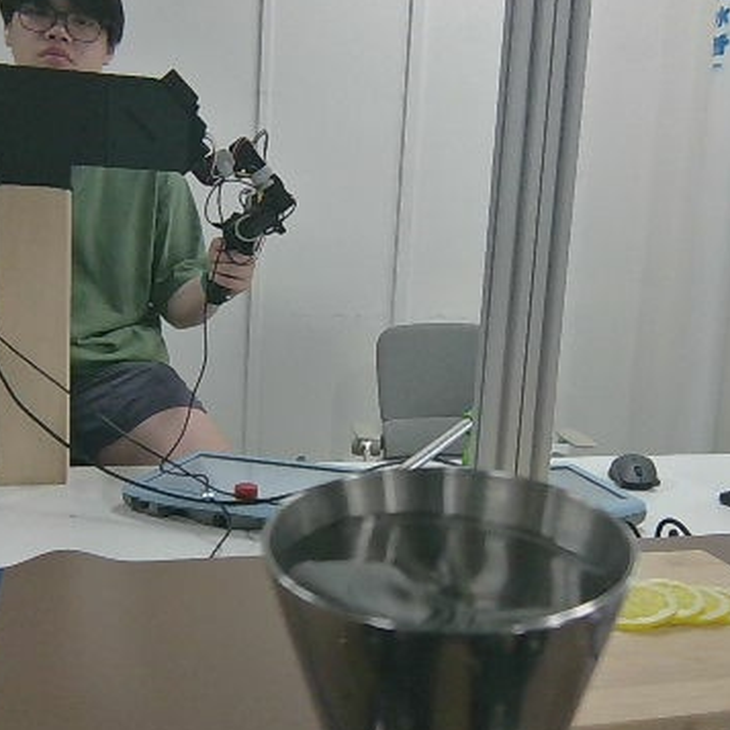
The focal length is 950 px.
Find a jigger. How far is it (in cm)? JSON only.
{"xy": [452, 596], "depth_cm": 20.2}
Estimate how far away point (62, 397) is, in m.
1.27
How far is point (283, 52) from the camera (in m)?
2.58
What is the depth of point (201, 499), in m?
1.14
